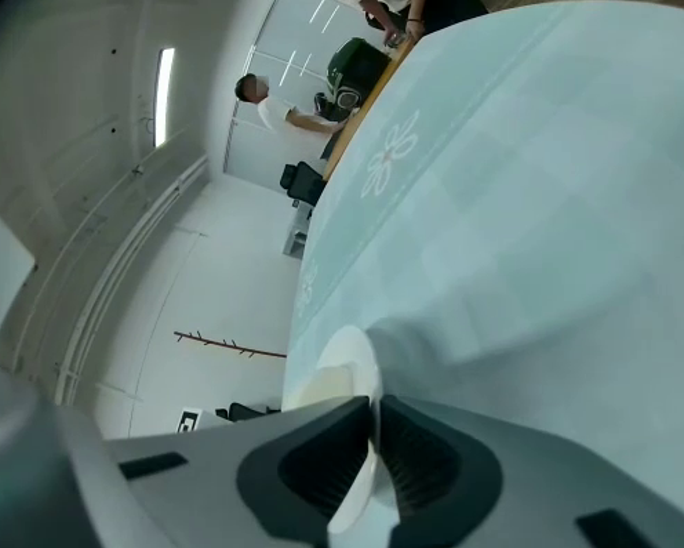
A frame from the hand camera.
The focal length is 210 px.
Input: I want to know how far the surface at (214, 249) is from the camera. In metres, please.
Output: 2.870 metres.
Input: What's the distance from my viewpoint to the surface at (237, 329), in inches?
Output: 96.0 inches.
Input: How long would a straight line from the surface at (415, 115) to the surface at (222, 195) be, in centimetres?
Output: 403.6 centimetres.
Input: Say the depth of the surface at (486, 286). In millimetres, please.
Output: 95 millimetres.
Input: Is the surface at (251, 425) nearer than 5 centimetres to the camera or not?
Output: No.
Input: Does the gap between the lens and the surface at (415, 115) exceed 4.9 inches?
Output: Yes.
